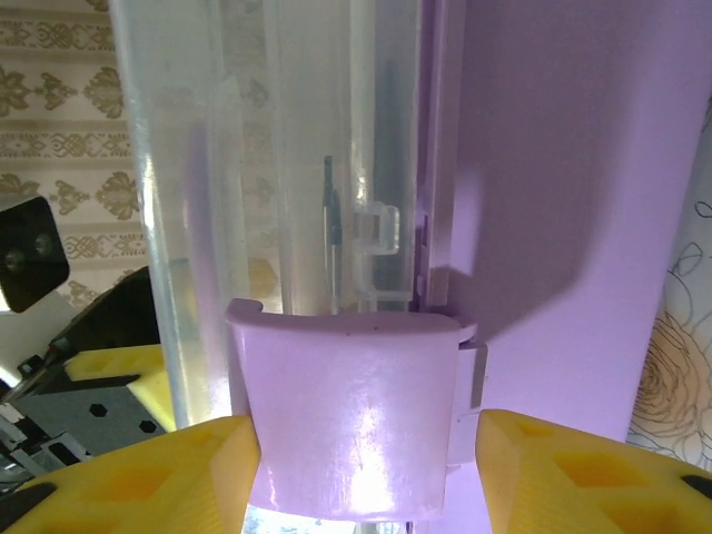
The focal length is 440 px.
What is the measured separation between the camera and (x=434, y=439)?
0.301 ft

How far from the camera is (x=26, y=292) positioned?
0.18m

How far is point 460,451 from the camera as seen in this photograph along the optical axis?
98 mm

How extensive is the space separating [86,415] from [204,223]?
0.10m

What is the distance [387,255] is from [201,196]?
0.04m

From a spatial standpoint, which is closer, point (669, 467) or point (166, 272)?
point (669, 467)

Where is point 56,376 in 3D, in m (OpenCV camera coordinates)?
(-0.110, 0.040, 0.156)

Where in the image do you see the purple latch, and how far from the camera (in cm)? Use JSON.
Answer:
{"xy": [350, 389], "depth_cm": 8.6}

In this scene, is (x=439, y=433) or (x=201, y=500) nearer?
(x=201, y=500)

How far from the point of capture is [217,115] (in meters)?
0.09

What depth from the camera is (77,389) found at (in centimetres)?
14.9

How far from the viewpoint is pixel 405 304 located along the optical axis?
0.320ft

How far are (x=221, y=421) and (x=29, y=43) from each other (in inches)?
27.96

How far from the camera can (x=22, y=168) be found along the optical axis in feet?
1.91

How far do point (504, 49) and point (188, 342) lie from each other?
98 mm

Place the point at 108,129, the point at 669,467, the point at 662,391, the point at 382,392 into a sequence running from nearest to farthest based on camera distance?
1. the point at 669,467
2. the point at 382,392
3. the point at 662,391
4. the point at 108,129

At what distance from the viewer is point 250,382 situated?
0.290ft

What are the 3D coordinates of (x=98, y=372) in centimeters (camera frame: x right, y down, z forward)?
(-9.4, 3.8, 15.5)
